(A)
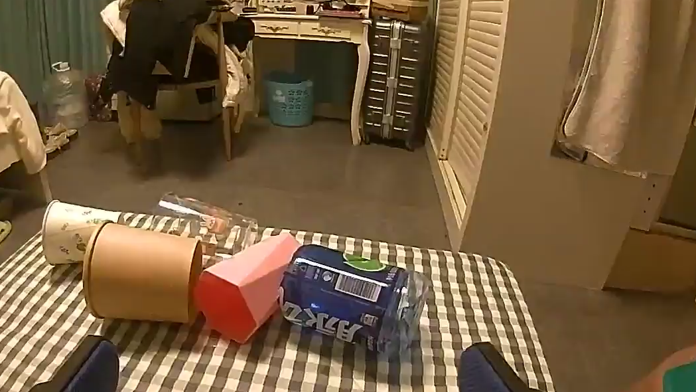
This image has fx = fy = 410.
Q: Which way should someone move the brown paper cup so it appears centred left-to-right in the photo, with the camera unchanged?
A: Right
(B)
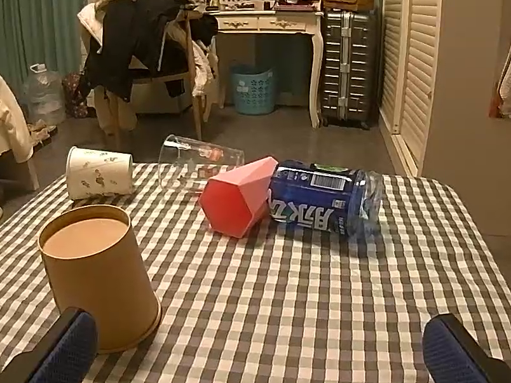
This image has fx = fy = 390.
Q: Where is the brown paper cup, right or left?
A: Left
